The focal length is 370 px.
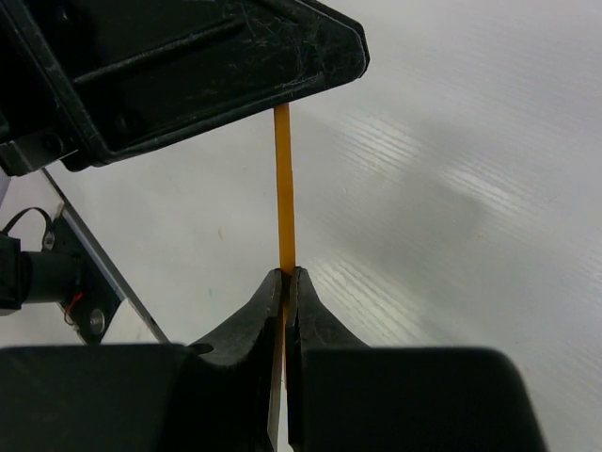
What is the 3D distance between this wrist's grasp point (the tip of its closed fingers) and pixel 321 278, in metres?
0.14

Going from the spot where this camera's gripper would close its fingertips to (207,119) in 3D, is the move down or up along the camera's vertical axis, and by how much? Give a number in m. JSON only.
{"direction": "up", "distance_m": 0.052}

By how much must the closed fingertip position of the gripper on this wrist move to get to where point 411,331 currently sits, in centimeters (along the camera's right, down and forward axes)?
(7.8, 4.9, 9.8)

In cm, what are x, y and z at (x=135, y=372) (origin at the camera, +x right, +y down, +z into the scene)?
(-1.5, 1.3, 3.3)

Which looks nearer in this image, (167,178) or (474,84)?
(474,84)

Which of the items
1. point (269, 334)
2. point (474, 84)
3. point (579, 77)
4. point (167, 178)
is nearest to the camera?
point (269, 334)

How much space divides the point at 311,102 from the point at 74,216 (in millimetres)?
384

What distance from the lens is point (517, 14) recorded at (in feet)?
0.76

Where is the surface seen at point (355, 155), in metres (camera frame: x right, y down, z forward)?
(0.040, -0.055, 0.283)

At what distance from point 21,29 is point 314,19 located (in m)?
0.08

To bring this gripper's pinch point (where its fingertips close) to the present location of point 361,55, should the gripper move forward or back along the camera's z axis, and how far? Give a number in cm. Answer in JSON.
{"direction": "back", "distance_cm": 4.6}

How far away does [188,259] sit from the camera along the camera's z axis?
0.37 m

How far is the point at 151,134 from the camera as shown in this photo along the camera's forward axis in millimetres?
113

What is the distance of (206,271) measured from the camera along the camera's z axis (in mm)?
358

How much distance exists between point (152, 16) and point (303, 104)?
222 millimetres

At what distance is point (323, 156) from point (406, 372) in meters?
0.28

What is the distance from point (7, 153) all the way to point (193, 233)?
0.28 meters

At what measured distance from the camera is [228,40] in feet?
0.34

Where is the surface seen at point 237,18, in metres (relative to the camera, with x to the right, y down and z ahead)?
(-0.018, -0.057, 0.100)

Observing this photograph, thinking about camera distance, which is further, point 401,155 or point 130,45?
point 401,155

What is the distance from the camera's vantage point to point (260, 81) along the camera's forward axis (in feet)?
0.35

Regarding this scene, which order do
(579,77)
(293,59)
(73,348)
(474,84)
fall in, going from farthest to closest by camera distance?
(474,84), (579,77), (293,59), (73,348)

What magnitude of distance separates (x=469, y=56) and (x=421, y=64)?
3.2 centimetres

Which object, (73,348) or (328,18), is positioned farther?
(328,18)

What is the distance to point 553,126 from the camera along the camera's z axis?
21.4 centimetres

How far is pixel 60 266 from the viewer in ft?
1.46

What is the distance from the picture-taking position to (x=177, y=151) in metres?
0.40
